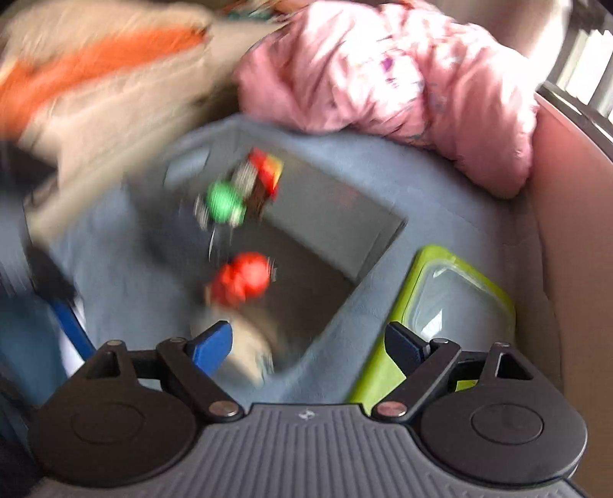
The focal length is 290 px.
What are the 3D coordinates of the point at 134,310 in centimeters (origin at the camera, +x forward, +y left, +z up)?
(31.5, 22.8, -6.3)

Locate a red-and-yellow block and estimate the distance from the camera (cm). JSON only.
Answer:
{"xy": [267, 169], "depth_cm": 36.3}

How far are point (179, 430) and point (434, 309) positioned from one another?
0.390m

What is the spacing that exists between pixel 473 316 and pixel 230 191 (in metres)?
0.406

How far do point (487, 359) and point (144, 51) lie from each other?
940 millimetres

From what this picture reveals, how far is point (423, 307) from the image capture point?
14.80 inches

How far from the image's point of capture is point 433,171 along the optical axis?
0.631m

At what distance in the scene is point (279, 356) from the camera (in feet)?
0.914

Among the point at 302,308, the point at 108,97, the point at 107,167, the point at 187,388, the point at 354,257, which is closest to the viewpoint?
the point at 187,388

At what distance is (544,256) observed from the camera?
0.422 m

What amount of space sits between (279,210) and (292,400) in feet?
0.968

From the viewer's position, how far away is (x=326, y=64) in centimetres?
49.1

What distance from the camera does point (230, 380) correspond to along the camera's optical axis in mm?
295

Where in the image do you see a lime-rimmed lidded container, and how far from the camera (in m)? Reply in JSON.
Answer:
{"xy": [440, 305], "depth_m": 0.384}

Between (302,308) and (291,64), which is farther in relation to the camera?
(291,64)

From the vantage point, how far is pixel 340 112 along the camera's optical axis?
556 millimetres

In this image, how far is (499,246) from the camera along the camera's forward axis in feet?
1.677

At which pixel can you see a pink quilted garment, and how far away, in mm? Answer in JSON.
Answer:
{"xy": [383, 76], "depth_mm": 498}

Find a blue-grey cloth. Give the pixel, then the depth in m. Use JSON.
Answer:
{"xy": [115, 269], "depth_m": 0.339}

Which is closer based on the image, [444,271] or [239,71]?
[444,271]

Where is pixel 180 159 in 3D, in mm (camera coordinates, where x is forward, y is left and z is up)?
(347, 179, 141)

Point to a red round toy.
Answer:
[241, 277]

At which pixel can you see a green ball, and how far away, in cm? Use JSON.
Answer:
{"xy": [224, 202], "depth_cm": 37.1}
